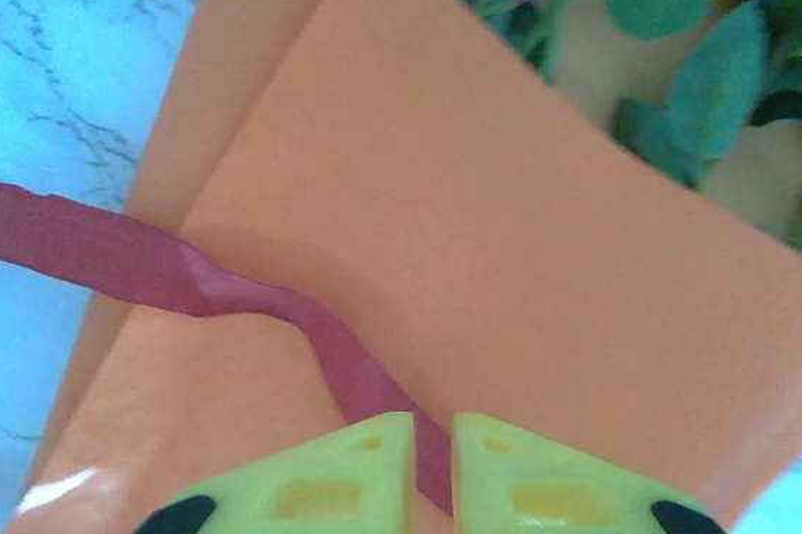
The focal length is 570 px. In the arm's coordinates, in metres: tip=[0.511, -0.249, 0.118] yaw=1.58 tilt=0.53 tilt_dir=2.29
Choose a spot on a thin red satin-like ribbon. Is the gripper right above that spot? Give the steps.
Thin red satin-like ribbon: pixel (87, 246)
Spot straight below the gripper: (335, 330)
Offset right in the picture ≈ -0.059 m
Offset up in the picture ≈ 0.027 m
Picture right, in the arm's axes = (cos(yaw), sin(yaw)) = (cos(1.58), sin(1.58)) = (-0.009, 1.000)
Picture up, in the arm's axes = (-sin(yaw), cos(yaw)) = (-1.000, -0.009)
Move = offset right × picture right + offset up × picture up = -0.059 × (-0.009, 1.000) + 0.027 × (-1.000, -0.009) = (-0.026, -0.059) m
Target = tip + move = (0.511, -0.249) + (-0.026, -0.059) = (0.485, -0.308) m
Distance to move = √((-0.026)² + (-0.059)²) = 0.064 m
Lined up (within 0.02 m)? 0.064 ≥ 0.02, so no
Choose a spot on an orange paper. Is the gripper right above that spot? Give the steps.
Orange paper: pixel (537, 284)
Spot straight below the gripper: (335, 330)
Offset right in the picture ≈ 0.070 m
Offset up in the picture ≈ 0.006 m
Picture right, in the arm's axes = (cos(yaw), sin(yaw)) = (cos(1.58), sin(1.58)) = (-0.009, 1.000)
Picture up, in the arm's axes = (-sin(yaw), cos(yaw)) = (-1.000, -0.009)
Move = offset right × picture right + offset up × picture up = 0.070 × (-0.009, 1.000) + 0.006 × (-1.000, -0.009) = (-0.007, 0.070) m
Target = tip + move = (0.511, -0.249) + (-0.007, 0.070) = (0.504, -0.179) m
Distance to move = √((-0.007)² + 0.070²) = 0.070 m
Lined up (within 0.02 m)? 0.070 ≥ 0.02, so no
